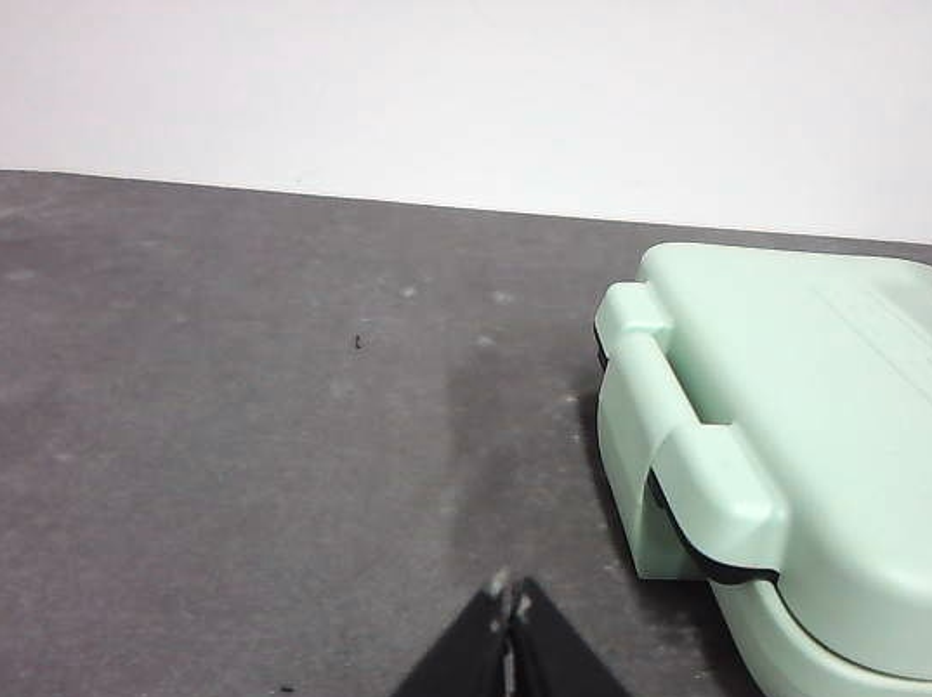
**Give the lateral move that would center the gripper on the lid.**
right 12.6 centimetres

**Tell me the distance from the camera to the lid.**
roughly 26.3 centimetres

